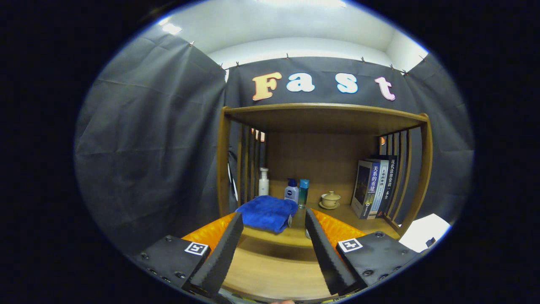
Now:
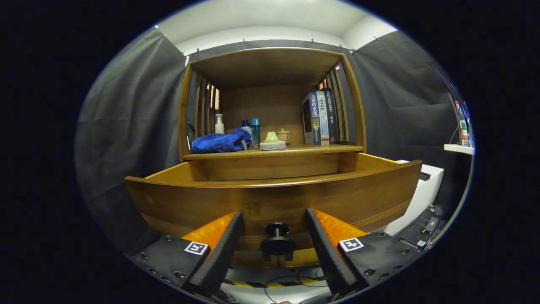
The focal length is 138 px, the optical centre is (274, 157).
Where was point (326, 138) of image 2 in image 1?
[374, 213]
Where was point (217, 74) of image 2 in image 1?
[262, 123]
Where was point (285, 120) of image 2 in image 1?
[336, 178]
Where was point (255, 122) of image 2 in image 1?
[304, 185]
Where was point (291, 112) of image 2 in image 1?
[344, 170]
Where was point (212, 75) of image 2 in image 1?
[256, 123]
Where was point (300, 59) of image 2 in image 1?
[371, 118]
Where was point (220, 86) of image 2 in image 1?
[265, 129]
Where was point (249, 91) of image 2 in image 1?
[300, 138]
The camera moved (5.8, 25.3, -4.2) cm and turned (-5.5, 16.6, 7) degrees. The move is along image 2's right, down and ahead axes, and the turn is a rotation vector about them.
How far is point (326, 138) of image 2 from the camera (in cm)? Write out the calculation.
Same point in image 1: (374, 213)
Lens distortion: too large to triangulate
Estimated depth ~ 53.2 cm
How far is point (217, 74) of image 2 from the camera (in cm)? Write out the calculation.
Same point in image 1: (262, 123)
Lens distortion: too large to triangulate
Estimated depth ~ 47.1 cm
